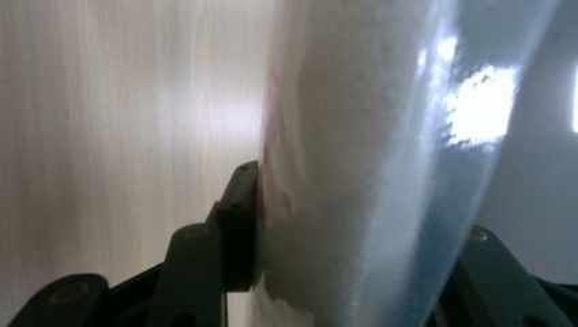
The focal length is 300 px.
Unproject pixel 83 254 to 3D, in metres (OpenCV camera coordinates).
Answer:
(-0.096, 0.043, 0.138)

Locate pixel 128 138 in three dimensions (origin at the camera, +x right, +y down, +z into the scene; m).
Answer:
(-0.091, -0.014, 0.168)

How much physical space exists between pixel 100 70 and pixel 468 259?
0.17 metres

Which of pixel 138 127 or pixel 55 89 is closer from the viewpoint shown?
pixel 55 89

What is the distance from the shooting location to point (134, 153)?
0.563ft

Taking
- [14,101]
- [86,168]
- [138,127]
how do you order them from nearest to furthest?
[14,101] → [86,168] → [138,127]

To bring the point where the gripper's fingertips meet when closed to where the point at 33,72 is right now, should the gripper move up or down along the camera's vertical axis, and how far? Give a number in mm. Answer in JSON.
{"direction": "up", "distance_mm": 43}

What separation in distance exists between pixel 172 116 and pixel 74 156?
0.266ft

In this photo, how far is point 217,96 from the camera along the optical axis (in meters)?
0.28

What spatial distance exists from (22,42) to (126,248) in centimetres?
10.7

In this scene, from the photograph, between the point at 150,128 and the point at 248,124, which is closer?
the point at 150,128

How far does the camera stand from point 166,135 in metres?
0.20

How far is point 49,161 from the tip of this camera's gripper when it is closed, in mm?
111

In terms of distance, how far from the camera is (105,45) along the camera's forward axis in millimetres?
155

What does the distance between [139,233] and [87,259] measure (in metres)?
0.04

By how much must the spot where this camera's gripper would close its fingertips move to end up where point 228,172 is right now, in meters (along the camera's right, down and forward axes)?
(-0.068, 0.002, 0.180)

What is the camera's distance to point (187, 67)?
22.8 centimetres

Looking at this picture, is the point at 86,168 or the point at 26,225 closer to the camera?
the point at 26,225

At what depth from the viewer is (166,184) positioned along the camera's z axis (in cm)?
20.0

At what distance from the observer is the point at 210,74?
263 mm

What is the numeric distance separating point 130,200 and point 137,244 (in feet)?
0.09

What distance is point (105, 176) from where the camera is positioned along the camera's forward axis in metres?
0.15

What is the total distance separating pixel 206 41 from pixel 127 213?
0.537 ft

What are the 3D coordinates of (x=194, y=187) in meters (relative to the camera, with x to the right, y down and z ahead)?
(-0.074, 0.019, 0.233)

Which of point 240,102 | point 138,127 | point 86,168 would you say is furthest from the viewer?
point 240,102

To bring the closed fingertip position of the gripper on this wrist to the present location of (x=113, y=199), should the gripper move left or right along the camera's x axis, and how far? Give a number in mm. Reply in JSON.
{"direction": "left", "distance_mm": 101}

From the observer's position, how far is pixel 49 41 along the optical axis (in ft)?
0.42
